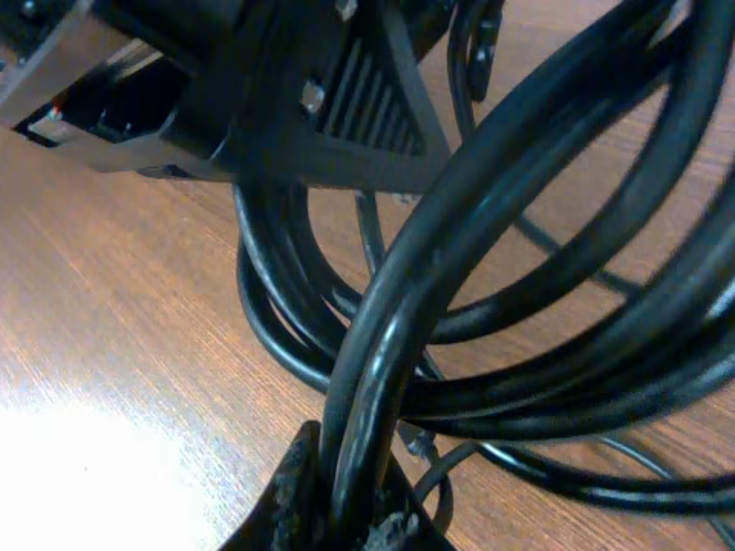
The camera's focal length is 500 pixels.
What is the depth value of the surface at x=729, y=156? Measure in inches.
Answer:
Approximately 11.1 inches.
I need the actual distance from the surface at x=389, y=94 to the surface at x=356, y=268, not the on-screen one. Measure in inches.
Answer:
They're about 8.1 inches apart.
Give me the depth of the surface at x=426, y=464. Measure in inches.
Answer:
Estimated at 9.5 inches.
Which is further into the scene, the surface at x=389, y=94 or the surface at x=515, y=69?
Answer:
Farther: the surface at x=515, y=69
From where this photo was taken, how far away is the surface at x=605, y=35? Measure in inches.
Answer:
I'd estimate 2.8 inches.
